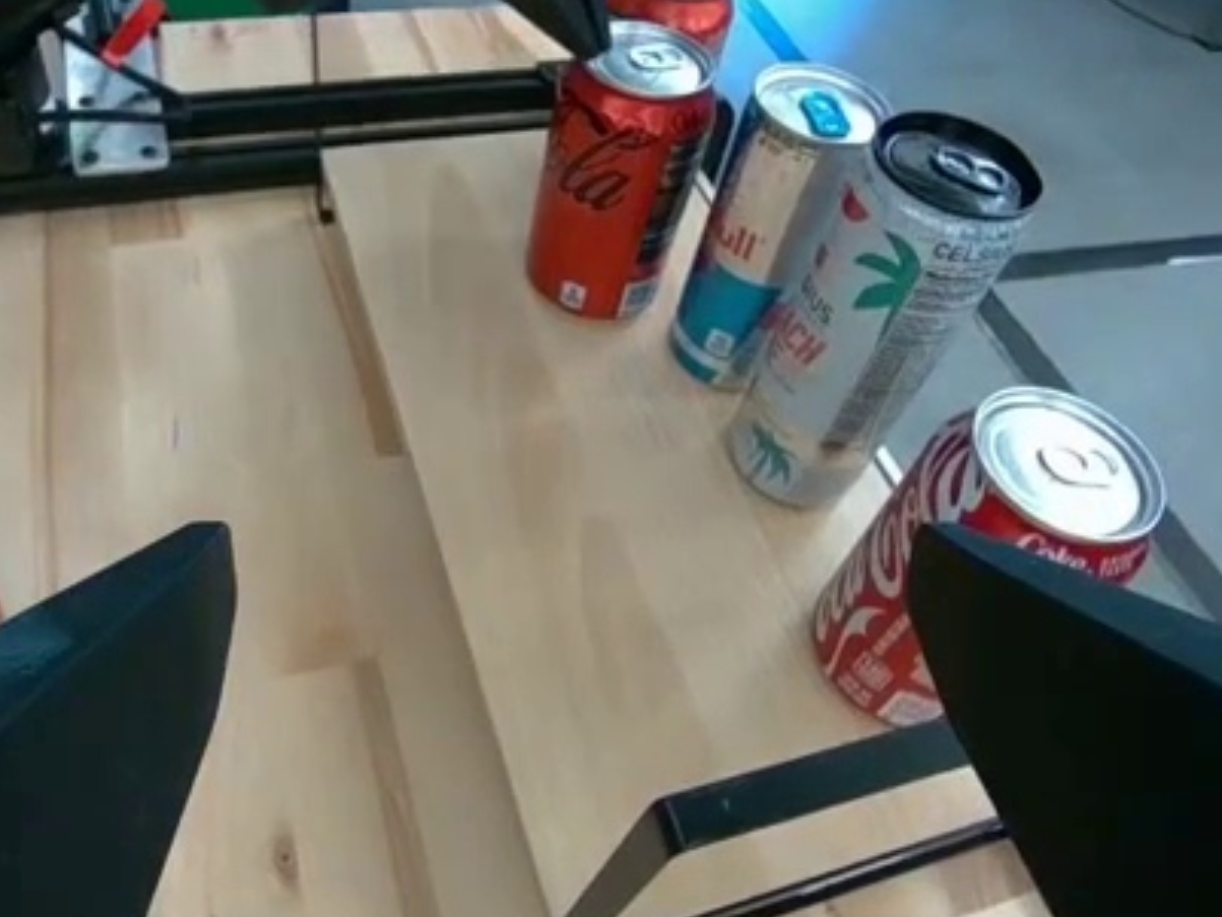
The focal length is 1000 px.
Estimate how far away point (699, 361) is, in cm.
43.7
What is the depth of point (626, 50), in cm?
39.2
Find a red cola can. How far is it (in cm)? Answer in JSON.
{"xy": [635, 95], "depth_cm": 37.4}
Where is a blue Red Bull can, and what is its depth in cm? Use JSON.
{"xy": [818, 111], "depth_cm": 35.8}
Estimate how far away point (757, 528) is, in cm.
39.8
